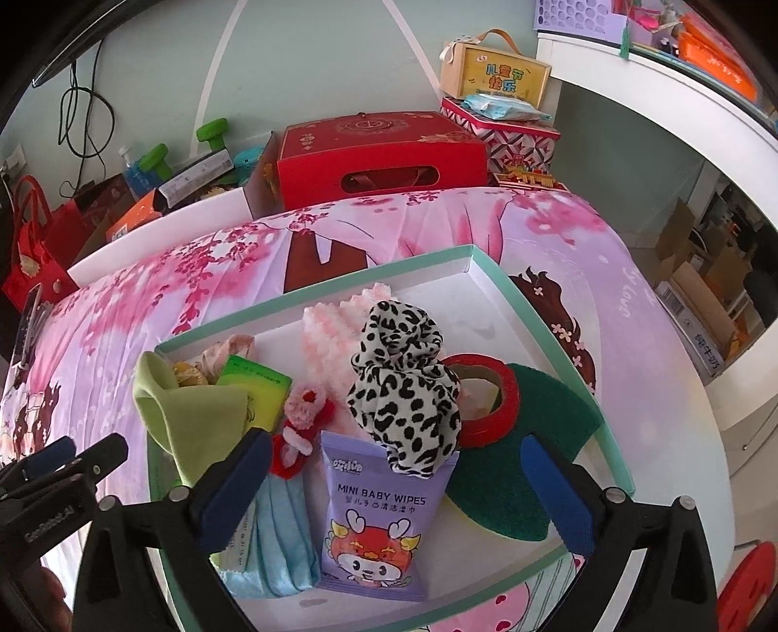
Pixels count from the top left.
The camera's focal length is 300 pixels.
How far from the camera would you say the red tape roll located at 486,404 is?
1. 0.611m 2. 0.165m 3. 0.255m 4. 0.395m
2
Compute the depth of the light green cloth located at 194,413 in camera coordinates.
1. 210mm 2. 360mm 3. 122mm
3
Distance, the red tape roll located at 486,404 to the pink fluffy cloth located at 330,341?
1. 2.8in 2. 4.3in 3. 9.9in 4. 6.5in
2
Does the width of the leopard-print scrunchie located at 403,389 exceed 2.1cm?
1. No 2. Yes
2
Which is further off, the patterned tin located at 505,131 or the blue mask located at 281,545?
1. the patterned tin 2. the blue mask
1
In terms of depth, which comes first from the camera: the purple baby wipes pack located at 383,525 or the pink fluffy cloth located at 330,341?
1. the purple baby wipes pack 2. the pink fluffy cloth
1
